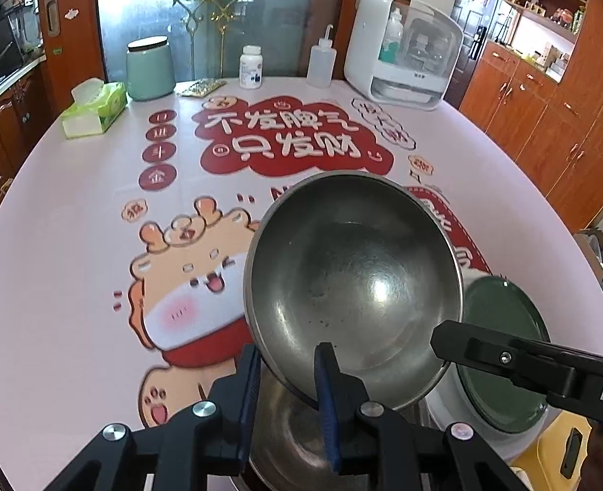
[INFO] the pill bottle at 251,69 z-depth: 57 centimeters
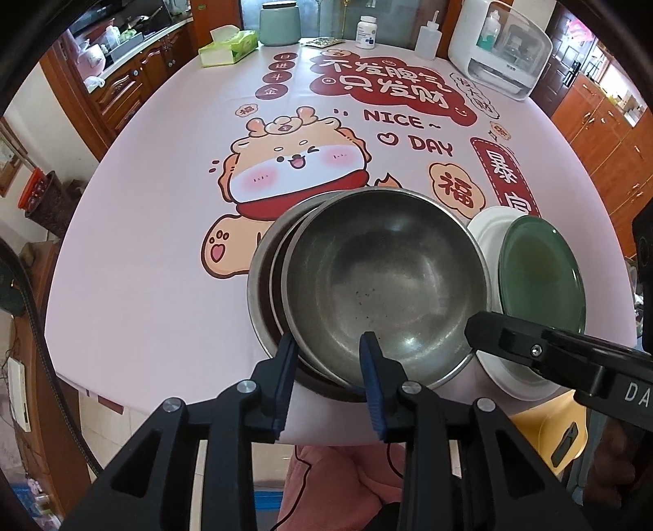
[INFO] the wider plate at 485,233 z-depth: 23 centimeters
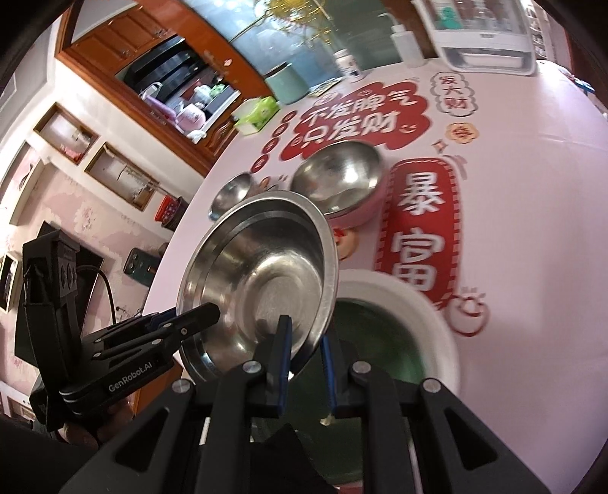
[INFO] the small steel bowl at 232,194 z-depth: 42 centimeters
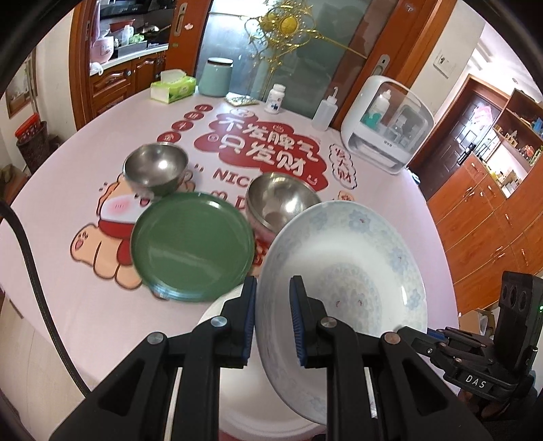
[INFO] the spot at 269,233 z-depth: 27 centimeters
